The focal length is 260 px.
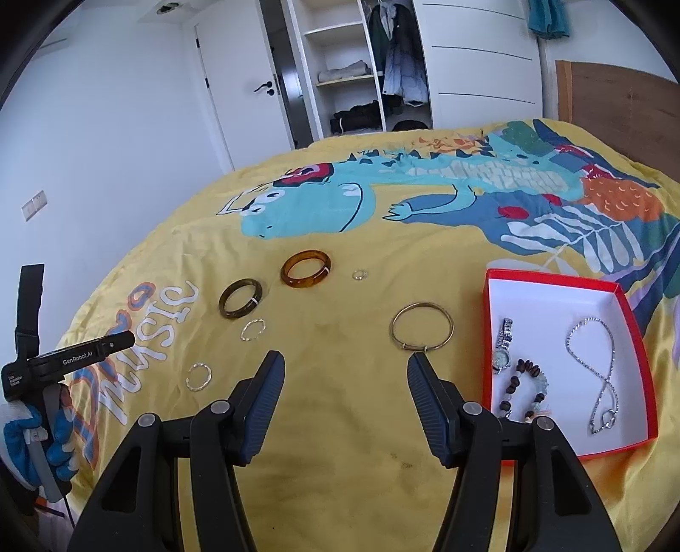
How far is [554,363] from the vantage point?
200mm

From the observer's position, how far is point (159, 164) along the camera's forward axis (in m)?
1.43

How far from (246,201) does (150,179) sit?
1.42m

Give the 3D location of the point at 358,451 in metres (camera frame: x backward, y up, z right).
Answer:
(-0.191, -0.137, 0.011)

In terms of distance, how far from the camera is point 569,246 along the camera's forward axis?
302 millimetres

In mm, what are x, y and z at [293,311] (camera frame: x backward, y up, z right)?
(-334, -29, -68)

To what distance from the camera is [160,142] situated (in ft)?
4.55

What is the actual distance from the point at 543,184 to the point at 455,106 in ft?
3.33

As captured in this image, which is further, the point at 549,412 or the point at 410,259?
the point at 410,259

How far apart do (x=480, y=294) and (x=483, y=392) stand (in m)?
0.13

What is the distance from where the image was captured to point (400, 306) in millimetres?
309

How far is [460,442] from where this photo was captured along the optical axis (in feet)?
0.20

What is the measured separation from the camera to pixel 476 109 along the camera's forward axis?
109.4 centimetres

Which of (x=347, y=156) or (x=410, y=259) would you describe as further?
(x=347, y=156)

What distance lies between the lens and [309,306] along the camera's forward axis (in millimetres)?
336

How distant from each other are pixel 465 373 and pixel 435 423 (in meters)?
0.18

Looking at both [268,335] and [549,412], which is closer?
[549,412]

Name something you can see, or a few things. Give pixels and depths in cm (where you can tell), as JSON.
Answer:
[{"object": "silver chain", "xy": [601, 374]}, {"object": "watch", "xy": [503, 343], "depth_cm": 23.4}, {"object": "red box", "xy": [553, 279], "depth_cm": 23.8}, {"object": "bead bracelet", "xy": [524, 389]}, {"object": "dark brown bangle", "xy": [240, 298]}, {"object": "tiny ring", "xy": [358, 275]}]
